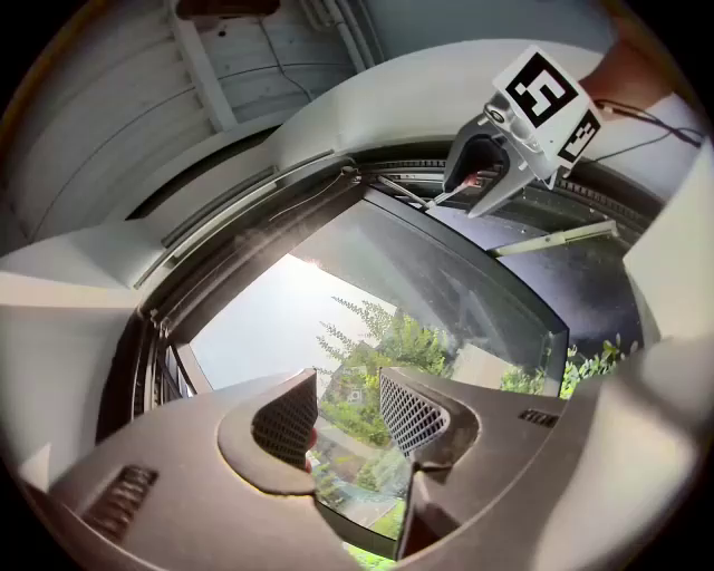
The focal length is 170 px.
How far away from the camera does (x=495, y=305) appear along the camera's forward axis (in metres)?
0.370

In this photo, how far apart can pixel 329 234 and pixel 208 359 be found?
16.45 inches

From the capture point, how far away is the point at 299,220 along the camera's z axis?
15.80 inches

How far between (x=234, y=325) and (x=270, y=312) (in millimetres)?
87

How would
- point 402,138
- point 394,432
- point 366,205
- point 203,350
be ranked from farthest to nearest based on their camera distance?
point 366,205
point 402,138
point 203,350
point 394,432

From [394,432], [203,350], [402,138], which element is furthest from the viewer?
[402,138]

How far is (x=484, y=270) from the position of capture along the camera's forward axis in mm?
396

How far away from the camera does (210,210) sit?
0.681m

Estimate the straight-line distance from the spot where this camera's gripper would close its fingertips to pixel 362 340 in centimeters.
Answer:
21.8

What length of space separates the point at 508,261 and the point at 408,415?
0.483 meters

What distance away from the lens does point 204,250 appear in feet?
0.936

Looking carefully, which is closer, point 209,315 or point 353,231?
point 209,315

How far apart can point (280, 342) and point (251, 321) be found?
0.273 feet

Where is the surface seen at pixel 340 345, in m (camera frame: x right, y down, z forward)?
(-0.029, 0.115, 0.314)

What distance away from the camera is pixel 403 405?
0.085 m

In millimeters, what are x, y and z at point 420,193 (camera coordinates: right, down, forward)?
(178, -256, 419)

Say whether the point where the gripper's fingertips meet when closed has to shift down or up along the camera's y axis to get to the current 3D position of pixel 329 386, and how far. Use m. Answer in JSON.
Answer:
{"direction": "down", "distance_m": 0.129}

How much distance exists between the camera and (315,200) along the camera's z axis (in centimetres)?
41.3

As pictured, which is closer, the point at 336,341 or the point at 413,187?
the point at 336,341

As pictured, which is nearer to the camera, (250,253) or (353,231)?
(250,253)

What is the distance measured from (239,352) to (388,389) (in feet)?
1.069

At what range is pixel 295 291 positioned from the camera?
362mm

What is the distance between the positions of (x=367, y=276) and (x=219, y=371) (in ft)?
1.260

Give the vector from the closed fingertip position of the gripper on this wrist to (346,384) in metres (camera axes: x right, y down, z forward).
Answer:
(-0.025, 0.126, 0.171)

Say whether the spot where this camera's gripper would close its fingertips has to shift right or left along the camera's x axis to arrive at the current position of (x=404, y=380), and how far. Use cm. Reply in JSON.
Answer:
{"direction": "right", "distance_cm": 2.0}

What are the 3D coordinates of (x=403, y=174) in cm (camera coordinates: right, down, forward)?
(12.5, -29.4, 39.1)

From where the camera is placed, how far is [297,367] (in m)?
0.285
